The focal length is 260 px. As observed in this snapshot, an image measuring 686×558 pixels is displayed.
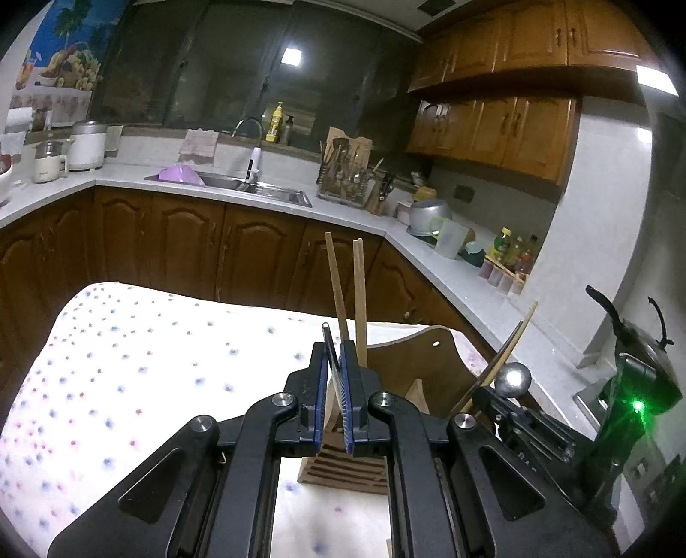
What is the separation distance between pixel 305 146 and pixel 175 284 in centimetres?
115.6

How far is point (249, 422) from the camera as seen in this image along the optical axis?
68 millimetres

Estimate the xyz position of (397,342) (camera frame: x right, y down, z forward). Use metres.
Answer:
(0.054, 0.049, 0.206)

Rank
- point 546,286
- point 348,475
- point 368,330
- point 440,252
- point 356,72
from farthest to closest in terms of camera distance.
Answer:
point 356,72 → point 440,252 → point 546,286 → point 368,330 → point 348,475

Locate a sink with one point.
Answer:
(240, 185)

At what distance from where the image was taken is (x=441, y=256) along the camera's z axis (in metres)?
1.076

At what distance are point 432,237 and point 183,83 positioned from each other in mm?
1865

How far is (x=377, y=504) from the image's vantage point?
0.664 ft

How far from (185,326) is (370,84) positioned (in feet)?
6.088

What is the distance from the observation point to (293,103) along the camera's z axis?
1.436 m

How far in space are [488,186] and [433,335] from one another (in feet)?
4.740

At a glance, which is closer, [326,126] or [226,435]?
[226,435]

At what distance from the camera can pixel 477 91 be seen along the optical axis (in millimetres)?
925

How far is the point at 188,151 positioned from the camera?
4.191 feet

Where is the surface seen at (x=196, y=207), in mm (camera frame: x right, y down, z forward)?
(-563, -311, 981)

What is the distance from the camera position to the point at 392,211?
1.689 m

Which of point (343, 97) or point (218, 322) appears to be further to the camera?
point (343, 97)

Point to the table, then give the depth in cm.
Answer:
(129, 365), 25.4 cm

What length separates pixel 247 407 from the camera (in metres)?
0.276

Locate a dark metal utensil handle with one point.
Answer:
[329,344]
